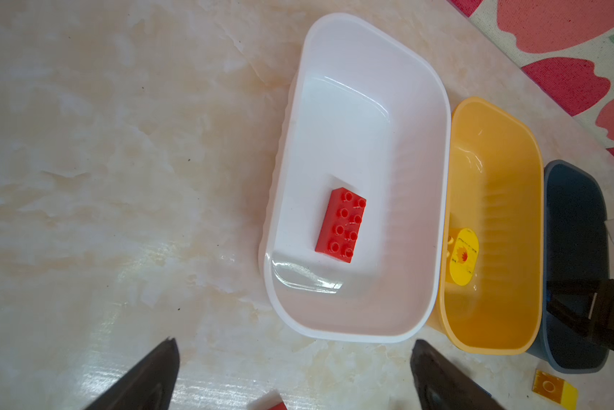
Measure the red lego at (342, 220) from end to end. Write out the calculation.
Actual size ≈ 6.3 cm
Edge pixels: (332, 256), (351, 192)
Apparent size = √((351 − 332)² + (256 − 192)²) = 67 px
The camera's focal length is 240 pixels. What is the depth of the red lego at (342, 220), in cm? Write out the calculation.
Depth = focal length × actual size ÷ apparent size = 240 × 6.3 ÷ 67 = 22.6 cm
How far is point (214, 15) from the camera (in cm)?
22.9
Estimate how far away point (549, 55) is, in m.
0.428
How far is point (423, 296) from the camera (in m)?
0.220
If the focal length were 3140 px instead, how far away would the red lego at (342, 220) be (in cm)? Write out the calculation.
Depth = focal length × actual size ÷ apparent size = 3140 × 6.3 ÷ 67 = 295.3 cm
